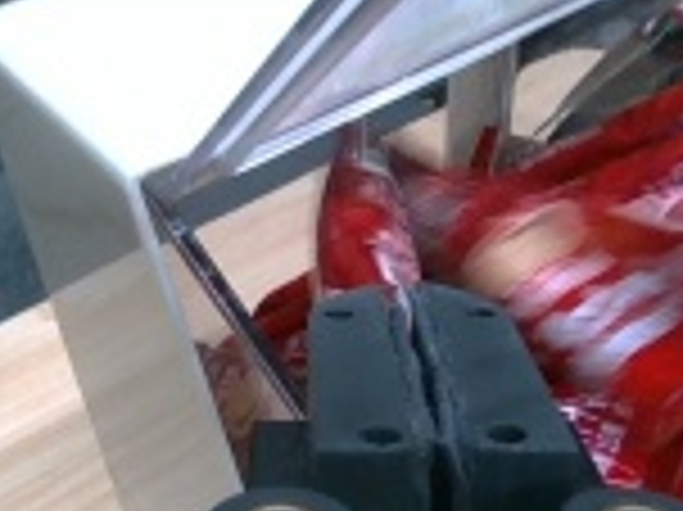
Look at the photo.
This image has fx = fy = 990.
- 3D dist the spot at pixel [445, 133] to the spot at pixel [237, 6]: 5.9 centimeters
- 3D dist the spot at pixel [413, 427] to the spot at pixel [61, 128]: 9.3 centimeters
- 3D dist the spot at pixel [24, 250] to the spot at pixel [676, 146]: 145.2 centimeters
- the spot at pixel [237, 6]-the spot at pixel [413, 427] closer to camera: the spot at pixel [413, 427]
